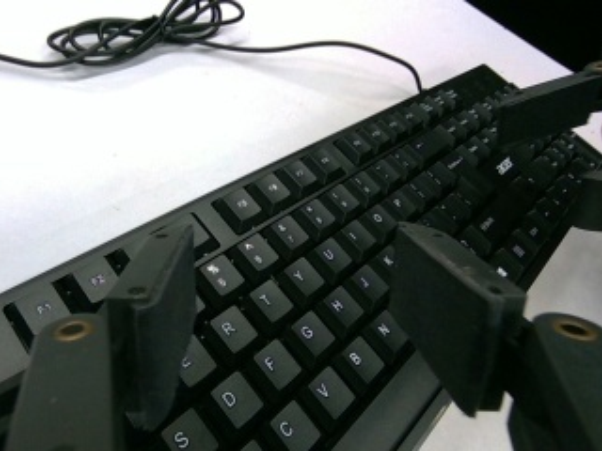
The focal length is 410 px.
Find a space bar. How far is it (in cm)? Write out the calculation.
Location: (382, 427)
Edges: (375, 401), (408, 429)
Span in the image = √((408 − 375)² + (429 − 401)²) = 43 px
True span ≈ 1.5 cm
Distance = focal length × true span / span in the image = 410 × 1.5 / 43 = 14.3 cm
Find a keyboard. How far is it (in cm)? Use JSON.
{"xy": [307, 376], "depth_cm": 14.7}
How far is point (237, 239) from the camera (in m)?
0.169
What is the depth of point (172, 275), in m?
0.083
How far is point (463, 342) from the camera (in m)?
0.076
